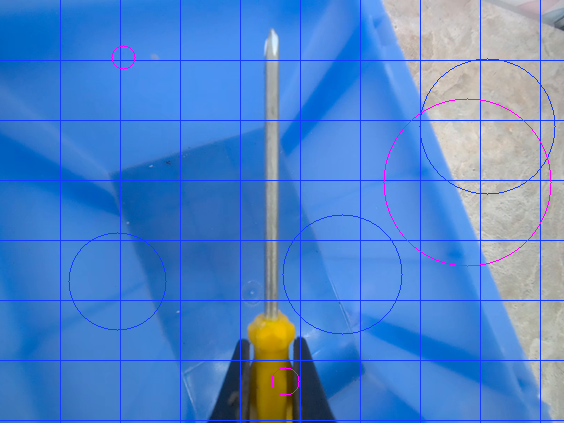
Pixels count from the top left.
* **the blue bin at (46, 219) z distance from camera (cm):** 7.7
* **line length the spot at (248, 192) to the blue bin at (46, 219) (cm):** 12.1
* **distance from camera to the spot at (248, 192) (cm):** 18.4
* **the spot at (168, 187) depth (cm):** 16.7
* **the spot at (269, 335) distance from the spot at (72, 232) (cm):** 8.6
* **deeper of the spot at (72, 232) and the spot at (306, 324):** spot at (306, 324)
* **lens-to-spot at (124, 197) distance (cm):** 15.8
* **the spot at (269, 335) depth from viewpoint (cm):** 8.0
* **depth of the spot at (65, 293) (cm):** 7.3
